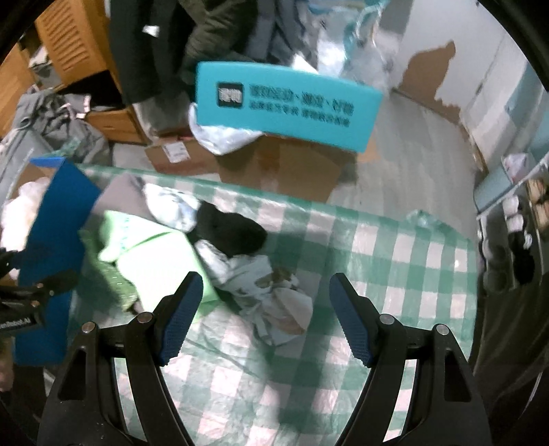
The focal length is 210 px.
Depth of the pale patterned cloth located at (x=268, y=285) from the viewer, in inches? Leave out the unit.
Answer: 7.9
Depth of the spot at pixel (x=125, y=74) from the viewer, in inches? Leave out the unit.
Answer: 13.5
Depth of the black cloth located at (x=233, y=230) from the viewer, in inches? Leave out the unit.
Answer: 8.1
Depth of the spot at pixel (x=306, y=280) from the viewer, in inches? Leave out the unit.
Answer: 9.1
Depth of the spot at pixel (x=303, y=342) from the viewer, in inches? Leave out the unit.
Answer: 8.2
Depth of the spot at pixel (x=184, y=361) from the viewer, in inches? Leave out the unit.
Answer: 7.6
What's the depth of the spot at pixel (x=226, y=89) in this frame, in inches? Leave out the unit.
Answer: 12.8
How far are the black cloth located at (x=233, y=230) and the spot at pixel (x=429, y=245) from each other, in inches? Leave out the unit.
Answer: 10.1
